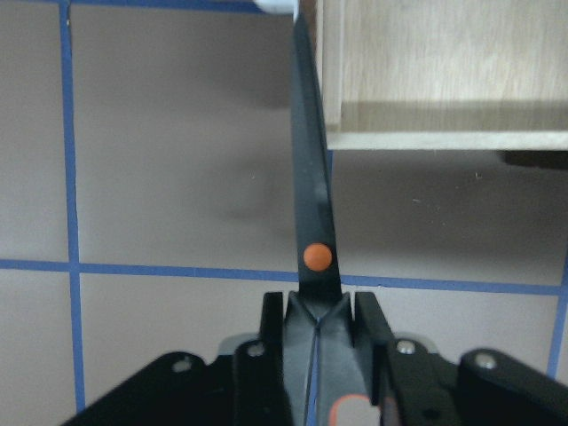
| the point at [188, 126] distance from lens (meters) | 0.379 |
| 3D distance between the point at [398, 377] and the point at [188, 126] (meters) | 0.329 |
| the point at [466, 14] depth estimate (meters) | 0.255 |
| depth at the point at [398, 377] (meters) | 0.095 |
| straight-line distance the point at [396, 187] to the point at [466, 14] (meters) | 0.166 |
| the point at [156, 43] depth from viewpoint (meters) | 0.367 |
| the point at [122, 74] z-depth (meters) | 0.372 |
